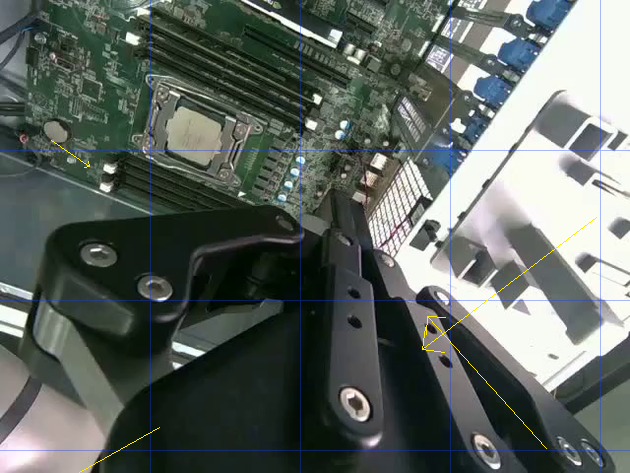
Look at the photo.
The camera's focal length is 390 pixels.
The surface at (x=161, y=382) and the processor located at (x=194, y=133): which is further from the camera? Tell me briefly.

The processor located at (x=194, y=133) is further.

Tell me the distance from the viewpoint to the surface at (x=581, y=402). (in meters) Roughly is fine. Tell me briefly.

I'd say 1.83 meters.

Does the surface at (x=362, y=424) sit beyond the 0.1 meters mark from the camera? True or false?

false

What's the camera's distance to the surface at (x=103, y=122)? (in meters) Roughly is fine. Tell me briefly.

It's roughly 0.34 meters from the lens.

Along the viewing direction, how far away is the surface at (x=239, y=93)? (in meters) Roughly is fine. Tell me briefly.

Depth: 0.32 meters.

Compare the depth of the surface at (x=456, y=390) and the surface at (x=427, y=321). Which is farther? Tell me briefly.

It would be the surface at (x=427, y=321).

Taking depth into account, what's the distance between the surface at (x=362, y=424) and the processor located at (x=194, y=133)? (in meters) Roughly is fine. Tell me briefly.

Roughly 0.32 meters.

